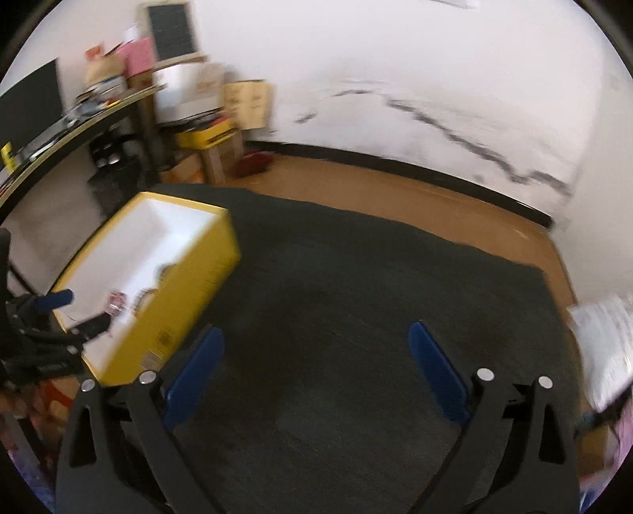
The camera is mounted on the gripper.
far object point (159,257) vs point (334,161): point (334,161)
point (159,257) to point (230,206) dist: 20.1 cm
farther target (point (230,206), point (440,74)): point (440,74)
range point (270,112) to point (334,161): 57.8 cm
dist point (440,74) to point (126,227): 155.5 cm
